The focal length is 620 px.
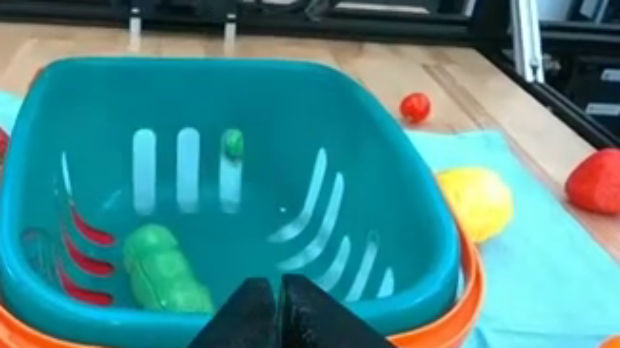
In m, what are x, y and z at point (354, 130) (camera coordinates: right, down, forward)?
(0.020, -0.021, 0.308)

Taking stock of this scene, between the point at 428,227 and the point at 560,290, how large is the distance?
0.561ft

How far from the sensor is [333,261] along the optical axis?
0.323 metres

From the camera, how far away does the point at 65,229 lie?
0.973ft

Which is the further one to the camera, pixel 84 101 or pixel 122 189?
pixel 122 189

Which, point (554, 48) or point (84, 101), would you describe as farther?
point (554, 48)

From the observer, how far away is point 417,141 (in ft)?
1.667

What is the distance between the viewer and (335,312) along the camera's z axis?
0.087 meters

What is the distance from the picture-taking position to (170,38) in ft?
2.167

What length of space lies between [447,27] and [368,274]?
56.3 centimetres

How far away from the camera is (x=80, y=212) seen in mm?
331

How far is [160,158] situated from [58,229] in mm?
101

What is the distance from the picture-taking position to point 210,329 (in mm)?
78

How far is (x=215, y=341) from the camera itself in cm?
7.4

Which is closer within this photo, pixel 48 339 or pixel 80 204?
pixel 48 339

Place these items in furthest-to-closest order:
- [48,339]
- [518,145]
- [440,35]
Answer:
[440,35] → [518,145] → [48,339]

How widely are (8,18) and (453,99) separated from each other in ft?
1.588

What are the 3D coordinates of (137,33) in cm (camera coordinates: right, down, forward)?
(-18.8, -15.3, 65.7)

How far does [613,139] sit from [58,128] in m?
0.468

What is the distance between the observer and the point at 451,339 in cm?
19.0

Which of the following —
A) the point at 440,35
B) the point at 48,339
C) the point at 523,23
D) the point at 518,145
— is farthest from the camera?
the point at 440,35

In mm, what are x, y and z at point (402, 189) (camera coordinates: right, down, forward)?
(36, 6, 256)

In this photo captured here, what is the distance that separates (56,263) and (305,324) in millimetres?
208
